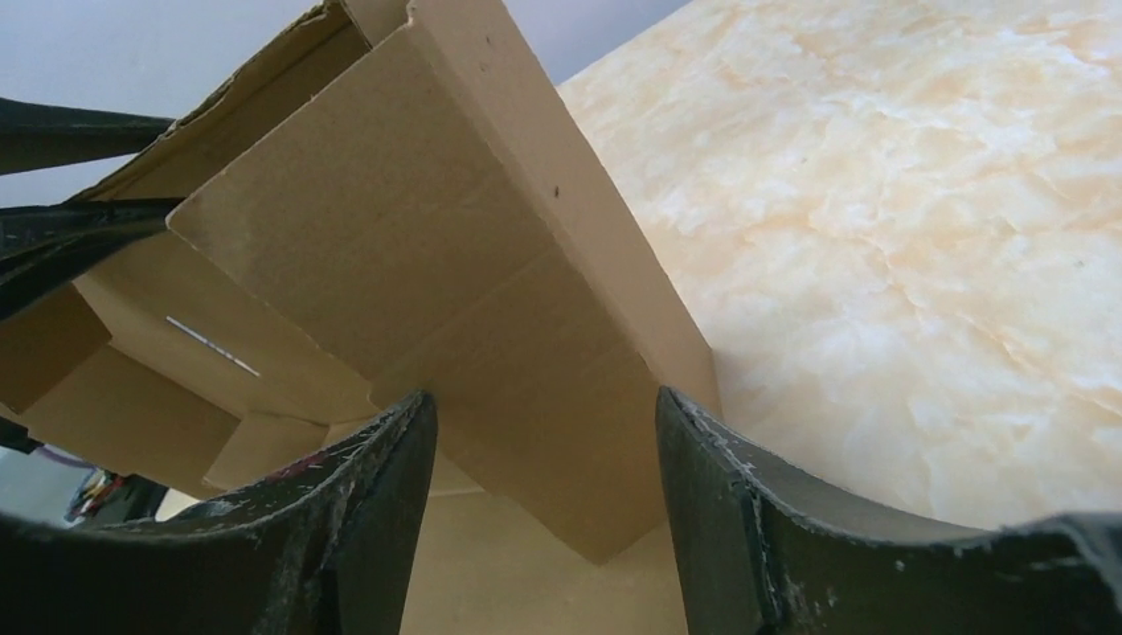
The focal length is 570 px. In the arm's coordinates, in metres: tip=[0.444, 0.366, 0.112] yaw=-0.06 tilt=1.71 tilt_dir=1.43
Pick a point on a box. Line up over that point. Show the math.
Box: at (402, 250)
Where the gripper would land: (670, 553)
Offset right in the picture: about -0.009 m
Offset up in the picture: about 0.009 m
Picture right, in the arm's axes = (cos(yaw), sin(yaw)) = (cos(-0.06), sin(-0.06)) = (0.998, -0.060)
Picture up, in the arm's axes = (-sin(yaw), cos(yaw)) = (0.060, 0.998)
Move = offset right * picture right + offset up * picture up = -0.009 * (0.998, -0.060) + 0.009 * (0.060, 0.998) = (-0.008, 0.010) m
New position = tip + move = (0.444, 0.366) + (-0.008, 0.010) = (0.436, 0.376) m
Distance to move = sqrt((-0.008)^2 + 0.010^2) = 0.013 m
Lined up already (within 0.02 m)? 0.013 < 0.02, so yes
